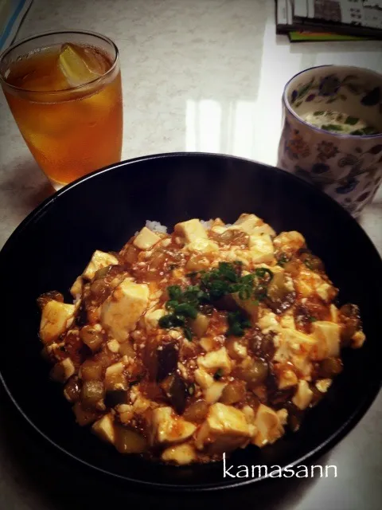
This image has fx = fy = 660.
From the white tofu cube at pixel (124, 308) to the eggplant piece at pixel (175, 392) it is 0.054 metres.
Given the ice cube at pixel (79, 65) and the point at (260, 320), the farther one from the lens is the ice cube at pixel (79, 65).
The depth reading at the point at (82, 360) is 0.352 metres.
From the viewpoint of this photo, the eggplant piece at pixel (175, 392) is 0.326 metres away.
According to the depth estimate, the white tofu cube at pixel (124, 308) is 0.350 metres from the camera.
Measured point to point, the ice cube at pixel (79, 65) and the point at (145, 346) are 0.178 metres apart.
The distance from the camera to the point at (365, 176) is 0.387 metres.
